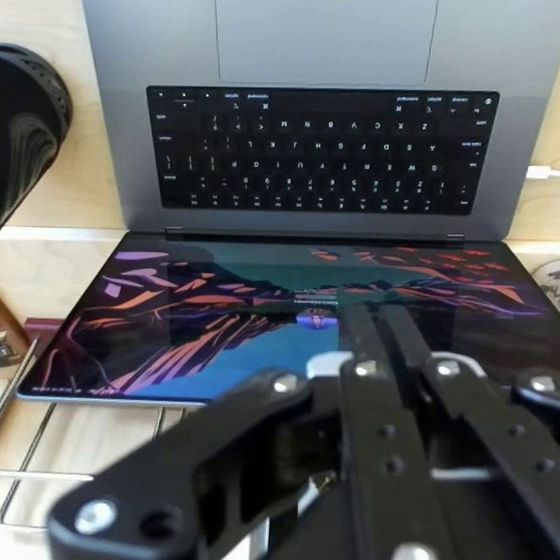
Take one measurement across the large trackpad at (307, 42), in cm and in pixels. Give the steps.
True size ~ 15.9 cm
Edge pixels: (218, 42), (430, 42)
Size in pixels = 430 - 218 = 212 px
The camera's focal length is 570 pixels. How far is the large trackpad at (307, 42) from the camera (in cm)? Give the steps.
Depth = focal length * true size / size in pixels = 570 * 15.9 / 212 = 42.8 cm
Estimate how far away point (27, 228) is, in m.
0.554
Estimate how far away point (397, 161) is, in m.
0.485
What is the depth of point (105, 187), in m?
0.527
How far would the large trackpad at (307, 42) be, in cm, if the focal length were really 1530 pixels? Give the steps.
Depth = focal length * true size / size in pixels = 1530 * 15.9 / 212 = 114.8 cm
